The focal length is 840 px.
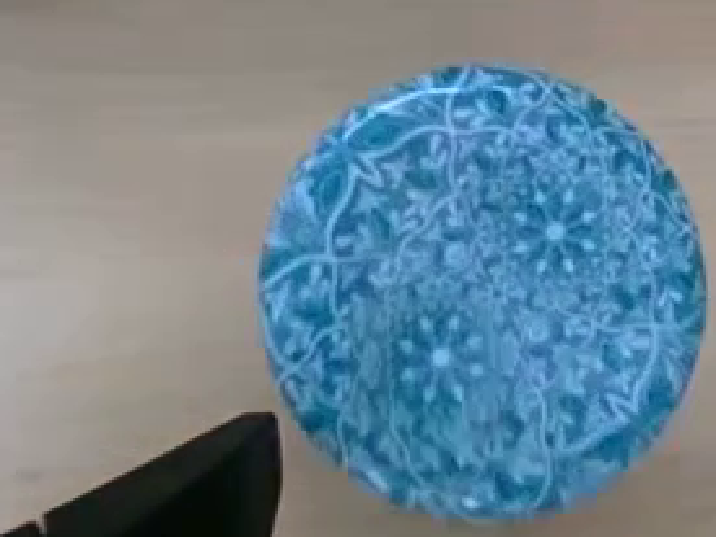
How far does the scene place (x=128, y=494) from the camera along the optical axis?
8.3 cm

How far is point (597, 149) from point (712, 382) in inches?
2.57

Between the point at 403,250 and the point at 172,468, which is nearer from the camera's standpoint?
the point at 172,468

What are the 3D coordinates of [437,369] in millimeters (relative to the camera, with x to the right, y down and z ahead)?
(11, 13, 110)

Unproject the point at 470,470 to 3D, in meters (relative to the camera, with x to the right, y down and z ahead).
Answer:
(0.015, 0.027, 0.109)

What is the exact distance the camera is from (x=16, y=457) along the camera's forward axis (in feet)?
0.483

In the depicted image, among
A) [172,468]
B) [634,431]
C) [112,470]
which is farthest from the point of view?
[112,470]

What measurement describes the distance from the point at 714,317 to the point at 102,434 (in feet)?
0.364

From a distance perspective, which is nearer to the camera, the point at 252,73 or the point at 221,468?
the point at 221,468

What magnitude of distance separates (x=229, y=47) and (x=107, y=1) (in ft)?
0.067

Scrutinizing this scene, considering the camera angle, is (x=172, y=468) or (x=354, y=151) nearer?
(x=172, y=468)

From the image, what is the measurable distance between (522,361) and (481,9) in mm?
72

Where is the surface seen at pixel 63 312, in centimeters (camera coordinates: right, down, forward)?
(-4.7, 0.8, 14.8)

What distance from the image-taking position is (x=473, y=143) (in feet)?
0.363

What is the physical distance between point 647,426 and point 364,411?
1.51 inches

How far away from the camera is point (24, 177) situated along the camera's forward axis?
0.149 m

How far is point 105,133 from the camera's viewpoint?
150 mm

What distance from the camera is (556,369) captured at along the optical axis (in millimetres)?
110

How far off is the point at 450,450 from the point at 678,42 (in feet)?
0.305

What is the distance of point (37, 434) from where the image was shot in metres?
0.147

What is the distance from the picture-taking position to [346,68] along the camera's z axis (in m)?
0.151

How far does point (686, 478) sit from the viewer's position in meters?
0.150

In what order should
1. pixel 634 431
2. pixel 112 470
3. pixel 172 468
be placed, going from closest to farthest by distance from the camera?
pixel 172 468
pixel 634 431
pixel 112 470
